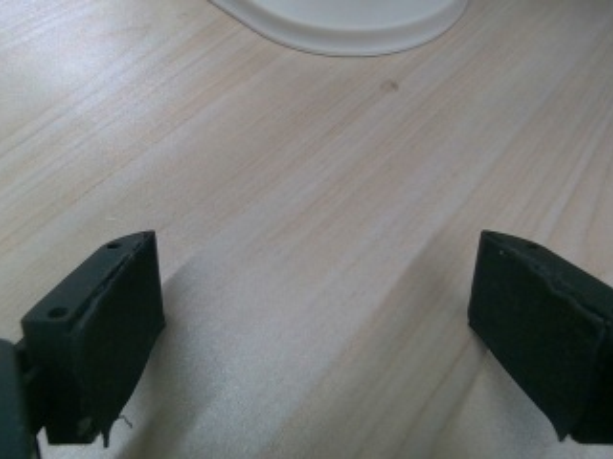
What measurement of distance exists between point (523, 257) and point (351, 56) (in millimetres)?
104

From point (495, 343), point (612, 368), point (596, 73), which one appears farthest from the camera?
point (596, 73)

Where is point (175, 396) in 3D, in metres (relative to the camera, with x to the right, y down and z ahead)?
(-0.030, 0.038, 0.092)

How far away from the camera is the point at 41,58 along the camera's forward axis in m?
0.14

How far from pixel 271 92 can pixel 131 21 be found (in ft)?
0.22

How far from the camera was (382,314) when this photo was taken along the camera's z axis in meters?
0.11

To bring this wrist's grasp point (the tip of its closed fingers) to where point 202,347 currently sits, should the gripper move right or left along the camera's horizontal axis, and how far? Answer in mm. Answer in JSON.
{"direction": "left", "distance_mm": 26}

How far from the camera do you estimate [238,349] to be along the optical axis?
99 mm

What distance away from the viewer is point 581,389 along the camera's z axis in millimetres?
67

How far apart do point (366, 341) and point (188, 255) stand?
2.02 inches

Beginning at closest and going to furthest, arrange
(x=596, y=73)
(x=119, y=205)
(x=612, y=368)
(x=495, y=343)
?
(x=612, y=368), (x=495, y=343), (x=119, y=205), (x=596, y=73)

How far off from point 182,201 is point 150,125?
33mm

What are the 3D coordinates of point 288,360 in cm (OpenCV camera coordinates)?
(-0.4, 3.1, 9.8)

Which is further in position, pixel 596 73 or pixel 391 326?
pixel 596 73

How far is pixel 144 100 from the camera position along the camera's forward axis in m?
0.14

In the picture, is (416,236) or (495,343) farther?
(416,236)

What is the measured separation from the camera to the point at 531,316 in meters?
0.08

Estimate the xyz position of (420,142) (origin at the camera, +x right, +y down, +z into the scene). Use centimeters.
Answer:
(3.6, -2.8, 13.5)

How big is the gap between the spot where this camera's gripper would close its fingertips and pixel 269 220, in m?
0.02

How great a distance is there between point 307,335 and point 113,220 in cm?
6.3

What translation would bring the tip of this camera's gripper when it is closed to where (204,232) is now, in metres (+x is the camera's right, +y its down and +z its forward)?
(-0.030, -0.007, 0.000)

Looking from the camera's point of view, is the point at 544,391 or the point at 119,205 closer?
the point at 544,391

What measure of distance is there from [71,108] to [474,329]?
5.48 inches

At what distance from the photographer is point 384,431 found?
92 mm

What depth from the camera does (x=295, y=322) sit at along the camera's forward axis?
0.10 m

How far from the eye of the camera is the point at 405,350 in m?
0.10

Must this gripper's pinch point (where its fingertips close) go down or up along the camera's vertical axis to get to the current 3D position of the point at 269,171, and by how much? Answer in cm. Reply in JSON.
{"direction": "up", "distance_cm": 2.5}
